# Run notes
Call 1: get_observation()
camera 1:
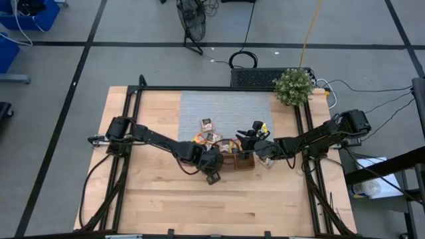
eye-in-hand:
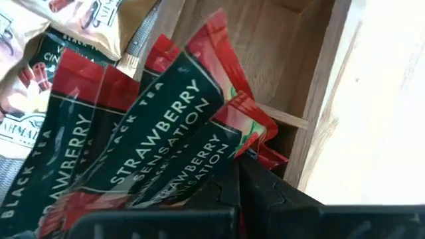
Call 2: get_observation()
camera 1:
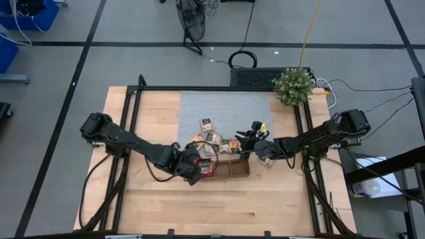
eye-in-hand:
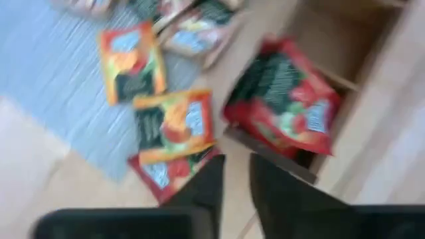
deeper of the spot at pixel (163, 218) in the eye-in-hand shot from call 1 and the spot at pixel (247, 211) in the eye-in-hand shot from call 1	the spot at pixel (247, 211) in the eye-in-hand shot from call 1
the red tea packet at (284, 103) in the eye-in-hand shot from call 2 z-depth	15 cm
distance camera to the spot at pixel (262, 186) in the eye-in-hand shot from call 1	7 cm
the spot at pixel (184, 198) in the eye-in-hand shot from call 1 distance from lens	9 cm
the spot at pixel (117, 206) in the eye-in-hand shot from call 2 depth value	21 cm
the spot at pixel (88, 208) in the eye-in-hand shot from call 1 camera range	9 cm
